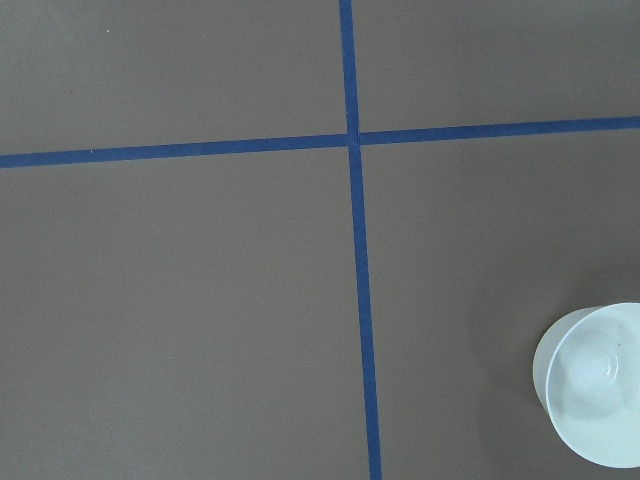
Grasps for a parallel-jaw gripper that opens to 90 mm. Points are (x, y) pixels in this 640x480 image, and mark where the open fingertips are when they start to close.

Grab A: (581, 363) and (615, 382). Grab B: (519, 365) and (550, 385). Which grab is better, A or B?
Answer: B

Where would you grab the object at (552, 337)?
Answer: [[516, 328], [568, 349]]

